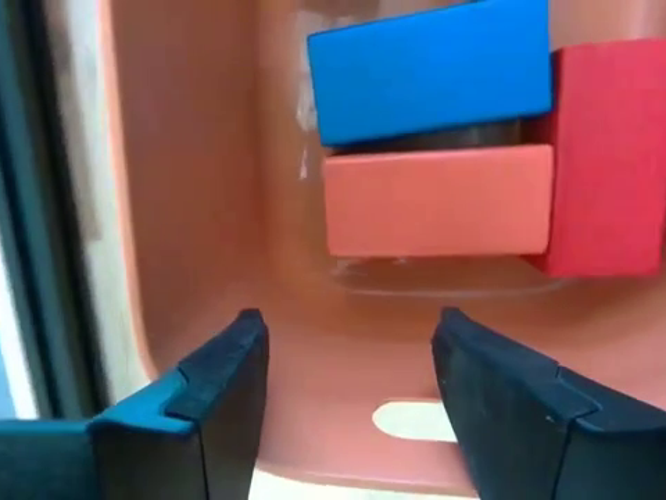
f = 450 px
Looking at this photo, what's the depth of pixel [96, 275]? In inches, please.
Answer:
about 6.9 in
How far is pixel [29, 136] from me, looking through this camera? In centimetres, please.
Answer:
about 15.6 cm
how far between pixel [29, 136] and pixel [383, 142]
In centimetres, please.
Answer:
about 12.7 cm
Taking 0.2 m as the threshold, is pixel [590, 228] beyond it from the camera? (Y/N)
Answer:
N
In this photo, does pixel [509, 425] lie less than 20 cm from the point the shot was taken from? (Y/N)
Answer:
Y
